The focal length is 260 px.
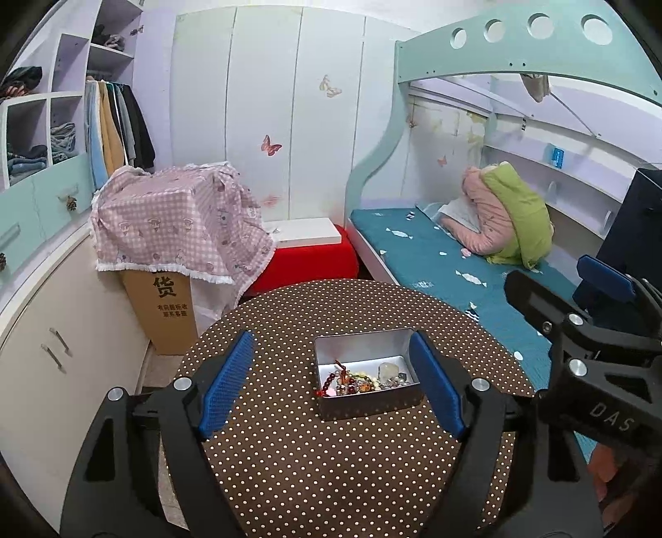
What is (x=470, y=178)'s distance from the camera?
131.1 cm

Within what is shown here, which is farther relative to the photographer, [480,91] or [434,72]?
[480,91]

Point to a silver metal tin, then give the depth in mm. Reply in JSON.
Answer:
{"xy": [364, 352], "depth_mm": 359}

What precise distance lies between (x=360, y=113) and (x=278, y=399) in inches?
62.56

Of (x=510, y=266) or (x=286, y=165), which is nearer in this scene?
(x=510, y=266)

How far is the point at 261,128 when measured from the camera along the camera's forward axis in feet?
4.291

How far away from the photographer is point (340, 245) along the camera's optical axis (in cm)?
144.7

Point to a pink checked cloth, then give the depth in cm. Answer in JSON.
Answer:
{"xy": [178, 223], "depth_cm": 78.4}

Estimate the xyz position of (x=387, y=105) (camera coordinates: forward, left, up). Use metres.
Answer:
(1.377, -0.366, 1.042)

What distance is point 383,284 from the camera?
1.819 ft

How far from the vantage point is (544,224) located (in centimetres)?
103.5

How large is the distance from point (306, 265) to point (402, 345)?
1.113 metres

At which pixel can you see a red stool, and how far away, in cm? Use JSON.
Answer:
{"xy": [306, 260], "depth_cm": 142.5}

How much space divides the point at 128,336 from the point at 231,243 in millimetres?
727

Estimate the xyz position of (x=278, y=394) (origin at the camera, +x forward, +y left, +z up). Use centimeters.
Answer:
(31.8, 7.4, -17.9)

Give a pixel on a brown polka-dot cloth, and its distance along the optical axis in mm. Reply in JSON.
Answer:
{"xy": [331, 463], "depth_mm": 234}

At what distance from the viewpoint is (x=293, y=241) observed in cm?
141.1

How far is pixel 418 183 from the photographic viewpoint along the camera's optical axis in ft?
5.636

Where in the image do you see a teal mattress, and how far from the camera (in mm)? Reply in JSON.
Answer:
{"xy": [447, 265], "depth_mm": 1185}

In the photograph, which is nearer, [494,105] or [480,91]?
[480,91]

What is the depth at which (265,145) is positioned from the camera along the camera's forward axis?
1.370 metres

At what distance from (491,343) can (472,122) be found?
1.866 meters
